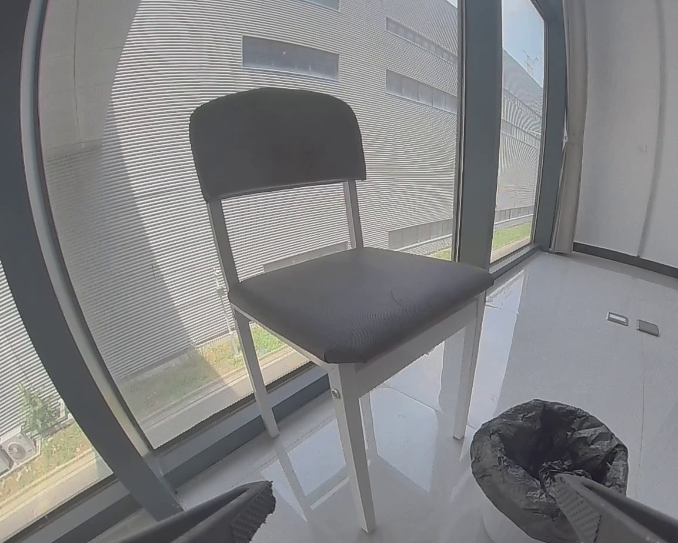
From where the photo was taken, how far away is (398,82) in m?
1.025

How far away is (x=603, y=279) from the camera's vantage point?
65.83 inches

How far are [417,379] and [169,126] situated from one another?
3.115 ft

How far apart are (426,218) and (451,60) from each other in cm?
73.9

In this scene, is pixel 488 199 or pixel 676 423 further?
pixel 488 199

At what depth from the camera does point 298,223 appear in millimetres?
807

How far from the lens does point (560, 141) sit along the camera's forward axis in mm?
2078

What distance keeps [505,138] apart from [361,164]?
143.1 centimetres

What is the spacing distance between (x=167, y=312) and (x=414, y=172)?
0.969 metres

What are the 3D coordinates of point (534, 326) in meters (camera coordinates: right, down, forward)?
(0.862, 0.218, 1.155)

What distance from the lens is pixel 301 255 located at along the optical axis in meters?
0.824

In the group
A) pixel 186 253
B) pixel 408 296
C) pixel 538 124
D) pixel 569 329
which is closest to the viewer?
pixel 408 296

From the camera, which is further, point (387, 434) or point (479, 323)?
point (387, 434)

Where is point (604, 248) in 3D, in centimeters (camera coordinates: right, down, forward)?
(238.7, -33.3, 216.7)

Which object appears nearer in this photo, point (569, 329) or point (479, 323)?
point (479, 323)

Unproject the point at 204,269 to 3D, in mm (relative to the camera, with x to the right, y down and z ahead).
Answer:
(-314, -13, 709)

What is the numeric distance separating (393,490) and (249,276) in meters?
0.594

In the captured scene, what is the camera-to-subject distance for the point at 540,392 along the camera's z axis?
2.515 ft

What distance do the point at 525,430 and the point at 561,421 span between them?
8.4 centimetres

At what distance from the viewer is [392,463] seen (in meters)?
0.616

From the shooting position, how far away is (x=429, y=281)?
484mm

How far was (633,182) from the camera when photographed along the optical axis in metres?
1.872

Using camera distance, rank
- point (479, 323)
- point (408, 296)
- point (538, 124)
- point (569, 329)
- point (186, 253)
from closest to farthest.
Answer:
point (408, 296)
point (479, 323)
point (186, 253)
point (569, 329)
point (538, 124)
